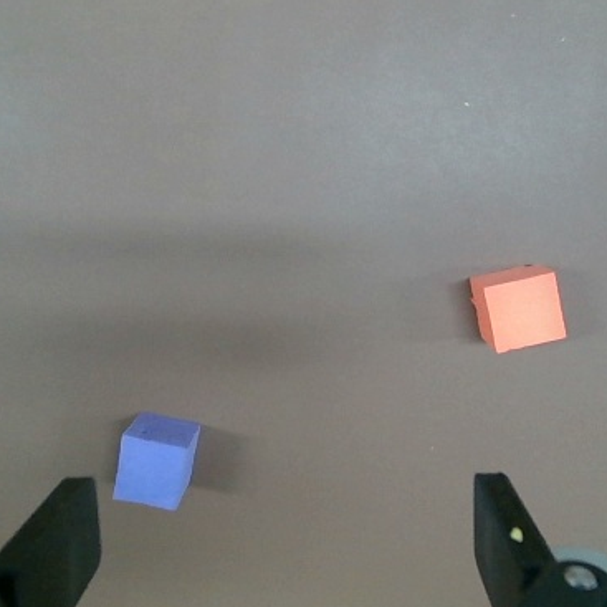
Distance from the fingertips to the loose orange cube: 41 cm.
